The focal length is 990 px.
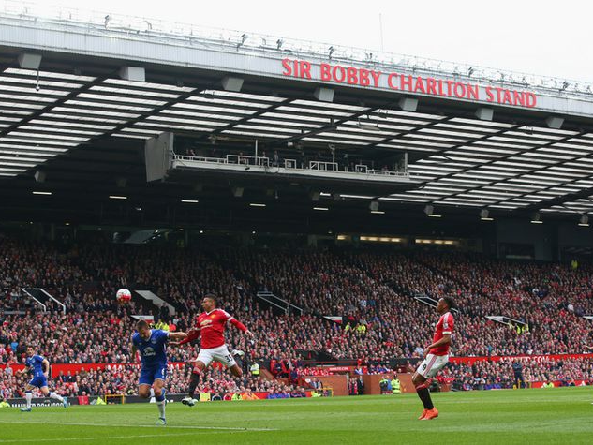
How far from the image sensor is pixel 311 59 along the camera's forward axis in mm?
38840

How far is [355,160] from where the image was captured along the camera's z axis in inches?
1945

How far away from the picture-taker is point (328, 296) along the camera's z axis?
61.0m

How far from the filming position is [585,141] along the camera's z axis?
5114 cm

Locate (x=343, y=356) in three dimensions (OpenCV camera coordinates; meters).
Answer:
(2.47, 7.07, 52.04)

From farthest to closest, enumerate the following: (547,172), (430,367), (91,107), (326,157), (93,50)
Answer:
(547,172)
(326,157)
(91,107)
(93,50)
(430,367)

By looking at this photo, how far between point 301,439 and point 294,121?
32.0 meters

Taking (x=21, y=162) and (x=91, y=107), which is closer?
(x=91, y=107)

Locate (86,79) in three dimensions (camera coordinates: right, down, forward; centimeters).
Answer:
(-780, -533, 3678)

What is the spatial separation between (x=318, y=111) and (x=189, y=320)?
1537cm

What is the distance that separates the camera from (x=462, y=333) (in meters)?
58.8

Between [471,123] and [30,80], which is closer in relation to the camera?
[30,80]

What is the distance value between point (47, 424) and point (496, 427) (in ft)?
28.2

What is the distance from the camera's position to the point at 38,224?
61.8 metres

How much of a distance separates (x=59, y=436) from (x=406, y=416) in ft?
23.2

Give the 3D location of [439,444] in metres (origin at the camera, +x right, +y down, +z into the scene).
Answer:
(1.74, 2.70, 11.98)

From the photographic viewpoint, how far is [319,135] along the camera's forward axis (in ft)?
153

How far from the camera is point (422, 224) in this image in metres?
74.8

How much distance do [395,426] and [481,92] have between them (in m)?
29.2

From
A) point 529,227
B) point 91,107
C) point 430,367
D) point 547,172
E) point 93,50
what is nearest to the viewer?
point 430,367

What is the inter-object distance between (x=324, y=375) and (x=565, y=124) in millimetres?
16623

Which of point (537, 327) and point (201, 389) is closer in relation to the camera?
point (201, 389)

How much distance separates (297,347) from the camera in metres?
51.7
